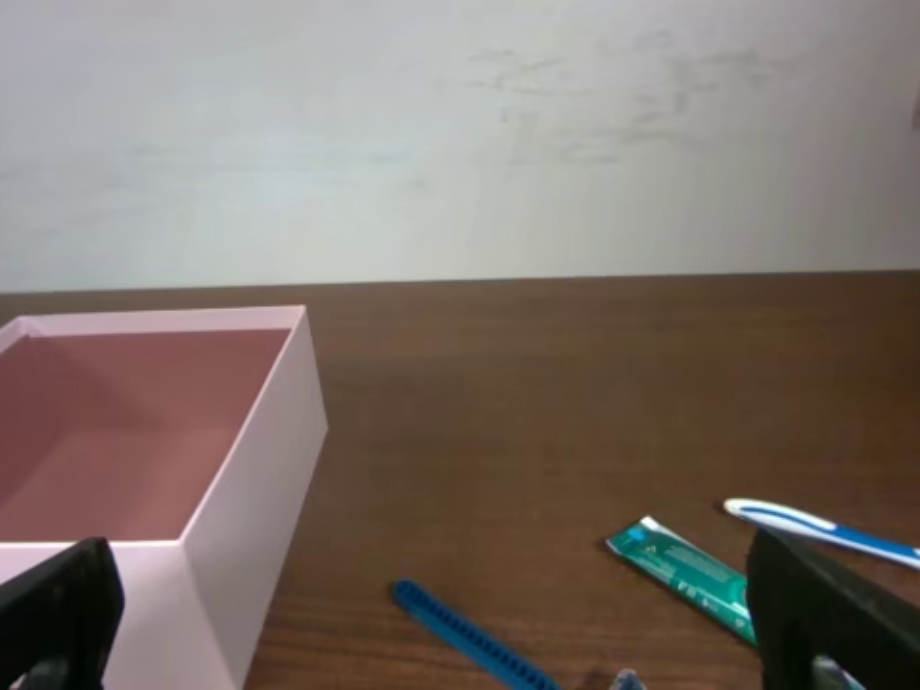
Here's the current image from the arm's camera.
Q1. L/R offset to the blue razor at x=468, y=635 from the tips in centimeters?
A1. right: 2 centimeters

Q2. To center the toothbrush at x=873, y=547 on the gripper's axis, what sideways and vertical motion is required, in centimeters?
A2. right: 22 centimeters, then down: 14 centimeters

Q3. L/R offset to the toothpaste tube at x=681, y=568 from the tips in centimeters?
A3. right: 12 centimeters

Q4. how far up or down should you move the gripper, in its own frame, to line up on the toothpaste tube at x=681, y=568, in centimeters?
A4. down: 14 centimeters

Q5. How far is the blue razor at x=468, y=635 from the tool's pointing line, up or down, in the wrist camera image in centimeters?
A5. down: 16 centimeters

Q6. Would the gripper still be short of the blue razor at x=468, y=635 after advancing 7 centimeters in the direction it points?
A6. yes

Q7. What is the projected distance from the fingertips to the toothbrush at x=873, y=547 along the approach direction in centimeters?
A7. roughly 16 centimeters

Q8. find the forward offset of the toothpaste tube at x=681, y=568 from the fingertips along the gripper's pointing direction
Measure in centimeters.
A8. roughly 15 centimeters

